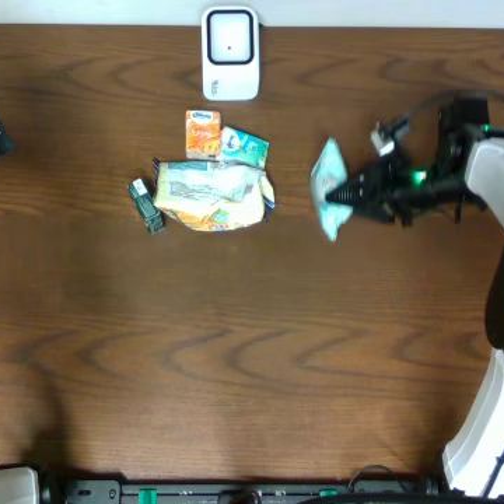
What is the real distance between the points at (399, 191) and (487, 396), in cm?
30.4
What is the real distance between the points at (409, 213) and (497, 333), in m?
0.34
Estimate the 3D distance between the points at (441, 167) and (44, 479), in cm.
57.5
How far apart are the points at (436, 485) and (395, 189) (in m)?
0.36
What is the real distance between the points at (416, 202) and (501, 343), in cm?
30.9
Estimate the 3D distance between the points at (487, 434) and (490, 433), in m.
0.004
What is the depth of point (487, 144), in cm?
68.1
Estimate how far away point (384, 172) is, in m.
0.82
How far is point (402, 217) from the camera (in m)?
0.85
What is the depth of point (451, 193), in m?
0.80
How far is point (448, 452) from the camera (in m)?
0.69
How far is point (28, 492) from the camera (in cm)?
65.9
